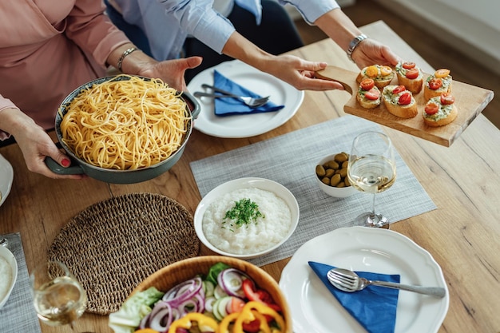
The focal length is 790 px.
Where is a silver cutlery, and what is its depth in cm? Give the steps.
Location: (362, 283)
Endpoints: (327, 276), (445, 292)
Apparent span = √((445 − 327)² + (292 − 276)²) = 119 px
Real span ≈ 20.3 cm
Distance = focal length × real span / apparent span = 790 × 20.3 / 119 = 134.8 cm
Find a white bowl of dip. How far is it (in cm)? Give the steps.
Location: (252, 230)
Endpoints: (195, 227), (298, 208)
Apparent span = √((298 − 195)² + (227 − 208)²) = 105 px
Real span ≈ 19.3 cm
Distance = focal length × real span / apparent span = 790 × 19.3 / 105 = 145.2 cm
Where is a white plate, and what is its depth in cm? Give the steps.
Location: (253, 85)
Endpoints: (200, 104), (303, 99)
Apparent span = √((303 − 200)² + (104 − 99)²) = 103 px
Real span ≈ 22.7 cm
Distance = focal length × real span / apparent span = 790 × 22.7 / 103 = 174.1 cm
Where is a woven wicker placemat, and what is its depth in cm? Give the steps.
Location: (123, 244)
Endpoints: (70, 270), (190, 214)
Apparent span = √((190 − 70)² + (270 − 214)²) = 132 px
Real span ≈ 24.9 cm
Distance = focal length × real span / apparent span = 790 × 24.9 / 132 = 149.0 cm
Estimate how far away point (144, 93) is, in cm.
152.4
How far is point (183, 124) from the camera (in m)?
1.507
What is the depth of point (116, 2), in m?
2.037
